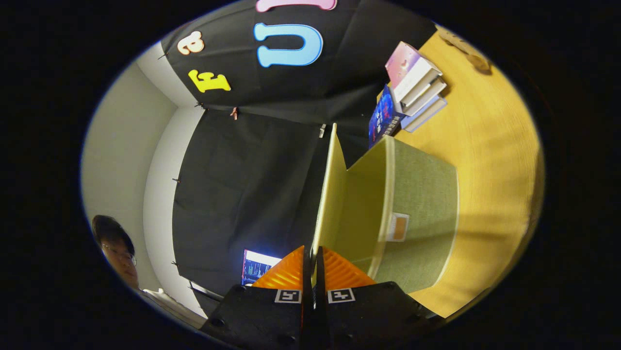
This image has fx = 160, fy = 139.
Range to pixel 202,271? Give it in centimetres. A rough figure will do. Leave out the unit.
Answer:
98
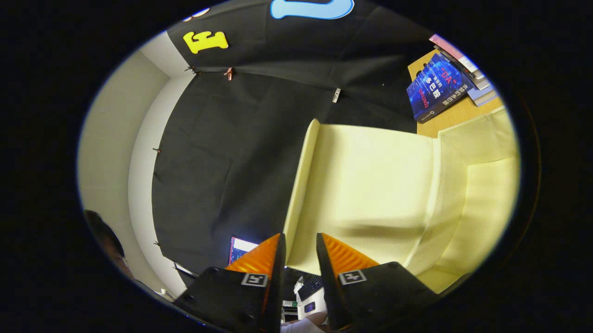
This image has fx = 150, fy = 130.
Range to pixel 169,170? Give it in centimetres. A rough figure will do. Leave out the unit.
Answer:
84
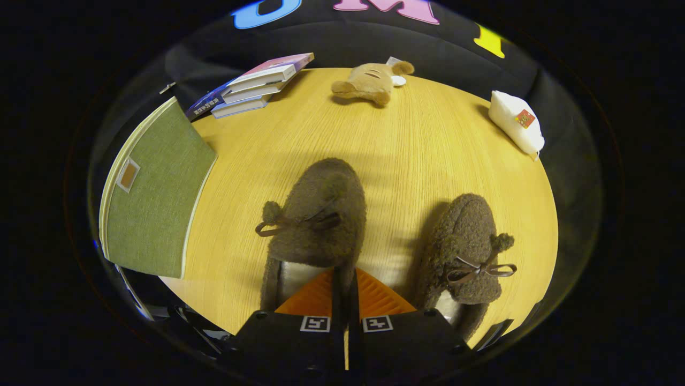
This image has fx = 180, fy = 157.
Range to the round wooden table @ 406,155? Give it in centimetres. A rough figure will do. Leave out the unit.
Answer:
25
